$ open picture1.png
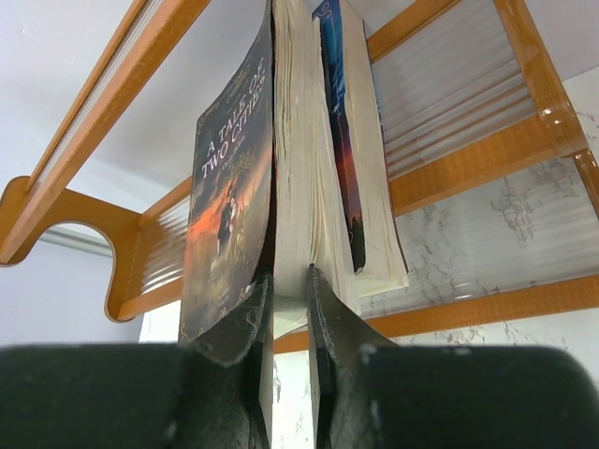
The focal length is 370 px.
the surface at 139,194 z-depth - 57.6 centimeters
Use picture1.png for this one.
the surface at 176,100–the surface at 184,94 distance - 1.4 centimeters
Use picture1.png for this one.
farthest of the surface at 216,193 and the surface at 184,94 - The surface at 184,94
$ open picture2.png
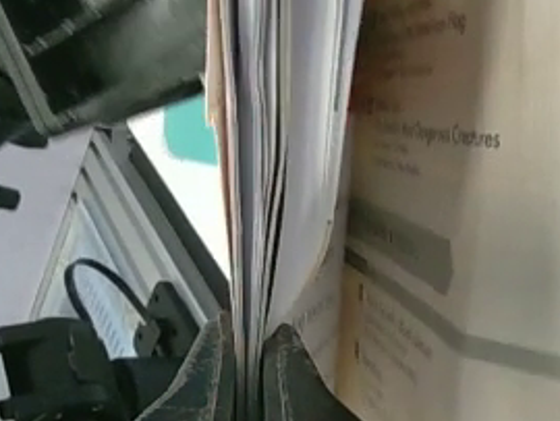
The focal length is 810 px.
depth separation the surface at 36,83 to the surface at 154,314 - 41.6 centimeters
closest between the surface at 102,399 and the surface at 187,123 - The surface at 102,399
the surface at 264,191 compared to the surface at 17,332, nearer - The surface at 264,191
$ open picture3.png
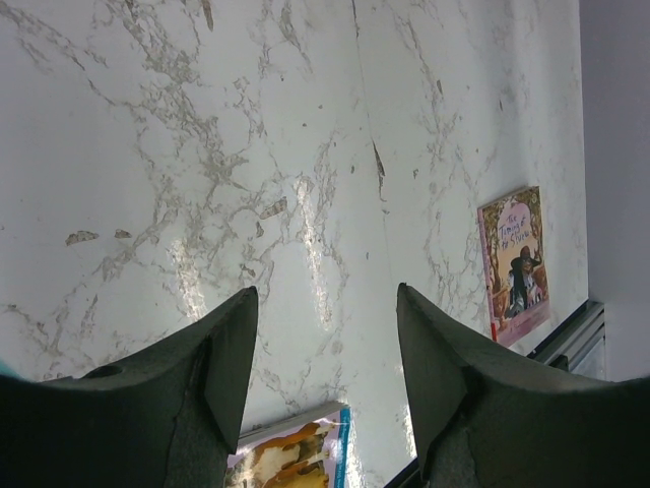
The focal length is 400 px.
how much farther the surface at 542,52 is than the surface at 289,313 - 25.0 centimeters
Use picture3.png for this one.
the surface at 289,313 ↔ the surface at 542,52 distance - 53.2 centimeters
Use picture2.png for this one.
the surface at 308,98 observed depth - 13.2 centimeters
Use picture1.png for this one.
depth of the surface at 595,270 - 25.4 centimeters
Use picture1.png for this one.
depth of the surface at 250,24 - 29.8 centimeters
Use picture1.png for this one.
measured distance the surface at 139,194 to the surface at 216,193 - 39.2 centimeters
